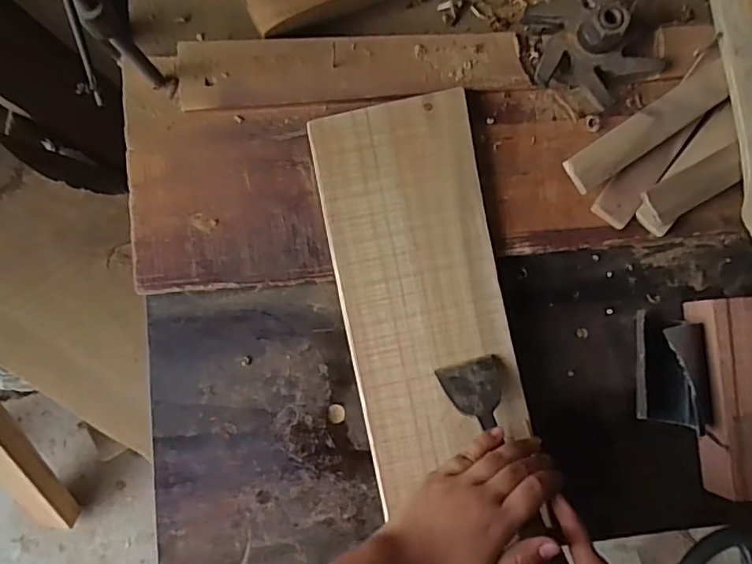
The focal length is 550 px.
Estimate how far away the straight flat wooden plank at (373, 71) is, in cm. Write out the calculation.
Edges: (177, 76), (521, 60)
Physical size: about 32.6 cm
Size in the image = sqrt((521 - 177)^2 + (76 - 60)^2) = 344 px
Depth = focal length * physical size / size in the image = 550 * 32.6 / 344 = 52.1 cm
